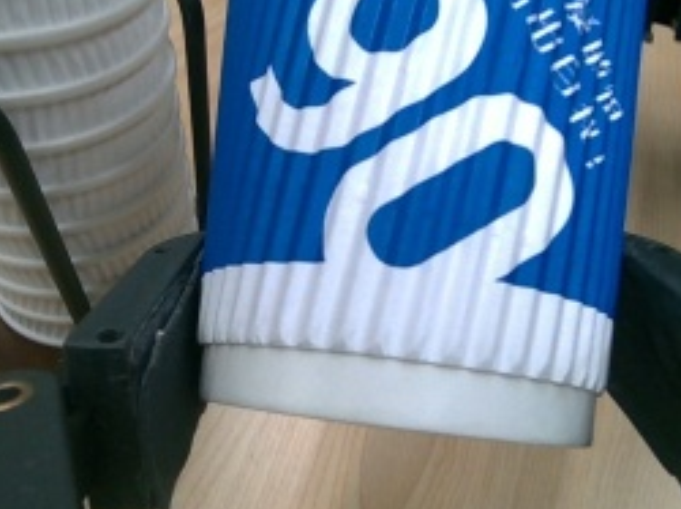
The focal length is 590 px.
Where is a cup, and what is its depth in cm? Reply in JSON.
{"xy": [437, 28], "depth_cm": 6.0}
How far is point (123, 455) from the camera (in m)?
0.067
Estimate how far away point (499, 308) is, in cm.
6.1
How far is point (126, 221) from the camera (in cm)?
18.0
